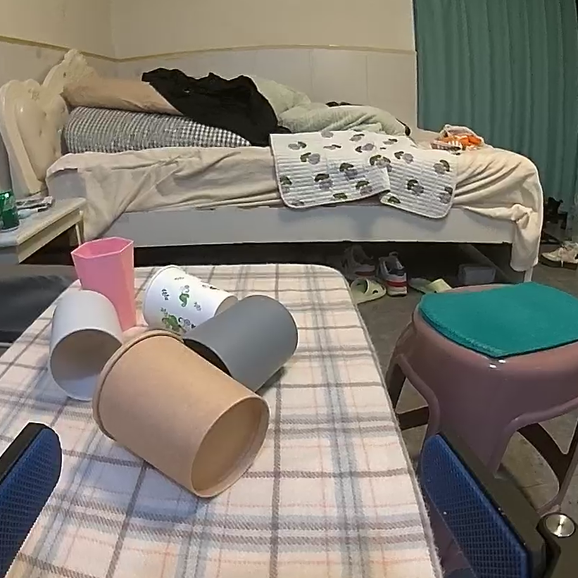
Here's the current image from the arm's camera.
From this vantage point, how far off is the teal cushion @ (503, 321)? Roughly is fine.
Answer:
Roughly 53 centimeters.
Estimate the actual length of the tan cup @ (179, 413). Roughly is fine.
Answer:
Roughly 12 centimeters.
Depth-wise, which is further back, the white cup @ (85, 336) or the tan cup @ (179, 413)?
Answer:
The white cup.
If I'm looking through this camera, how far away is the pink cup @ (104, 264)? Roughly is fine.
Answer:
Roughly 43 centimeters.
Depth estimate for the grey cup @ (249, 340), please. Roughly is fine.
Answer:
Roughly 33 centimeters.
